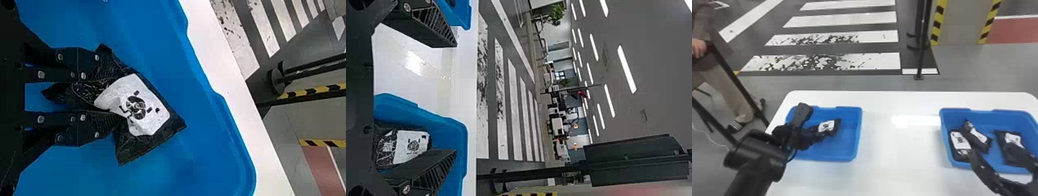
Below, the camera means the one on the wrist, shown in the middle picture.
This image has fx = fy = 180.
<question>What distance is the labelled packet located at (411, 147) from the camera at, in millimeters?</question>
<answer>That's 324 millimeters.</answer>
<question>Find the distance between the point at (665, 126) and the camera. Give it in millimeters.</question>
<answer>Maybe 3110 millimeters.</answer>
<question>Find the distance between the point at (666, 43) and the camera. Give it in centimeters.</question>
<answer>Its depth is about 270.4 centimeters.</answer>
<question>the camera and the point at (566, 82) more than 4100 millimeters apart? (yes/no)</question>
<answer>Yes.</answer>
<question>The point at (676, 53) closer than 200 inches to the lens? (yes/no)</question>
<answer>Yes.</answer>
